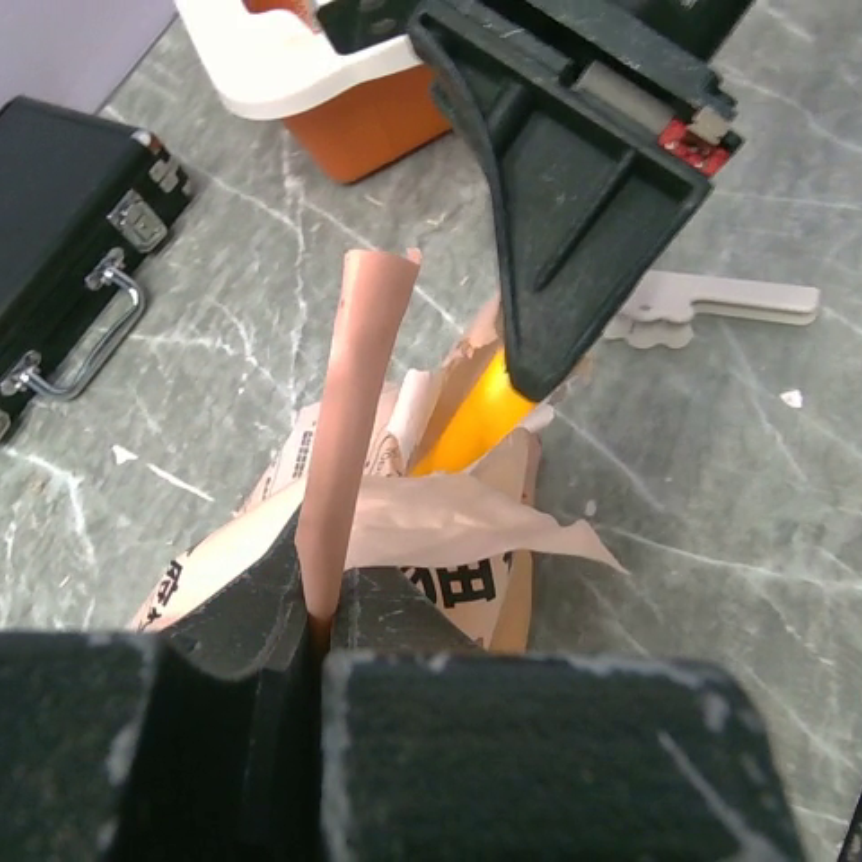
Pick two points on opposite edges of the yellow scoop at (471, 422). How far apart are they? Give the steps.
Real span ≈ 1.8 cm
Edges: (456, 412), (499, 442)
Apparent span = √((499 - 456)² + (442 - 412)²) = 52 px
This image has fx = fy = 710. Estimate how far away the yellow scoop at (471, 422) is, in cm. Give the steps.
Depth = focal length · real span / apparent span = 710 · 1.8 / 52 = 24.6 cm
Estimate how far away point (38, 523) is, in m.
0.46
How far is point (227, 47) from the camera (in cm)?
41.0
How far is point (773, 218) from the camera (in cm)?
37.4
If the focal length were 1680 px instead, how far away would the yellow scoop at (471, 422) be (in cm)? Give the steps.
Depth = focal length · real span / apparent span = 1680 · 1.8 / 52 = 58.2 cm
